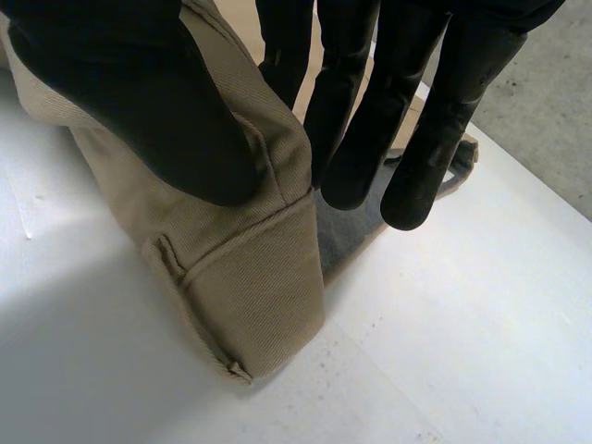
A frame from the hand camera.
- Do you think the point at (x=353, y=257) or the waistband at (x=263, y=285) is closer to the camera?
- The waistband at (x=263, y=285) is the nearer one.
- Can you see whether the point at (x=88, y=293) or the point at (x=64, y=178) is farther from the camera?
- The farther one is the point at (x=64, y=178).
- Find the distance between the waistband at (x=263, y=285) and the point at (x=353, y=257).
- Estimated: 9.5 cm.
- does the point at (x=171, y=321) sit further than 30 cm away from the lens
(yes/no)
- no
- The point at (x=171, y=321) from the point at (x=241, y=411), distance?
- Estimated: 3.7 cm.
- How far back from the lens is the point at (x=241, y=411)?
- About 11.6 cm.
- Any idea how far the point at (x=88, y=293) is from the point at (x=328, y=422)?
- roughly 9.3 cm
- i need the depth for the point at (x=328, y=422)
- The camera is 12.8 cm from the point at (x=328, y=422).
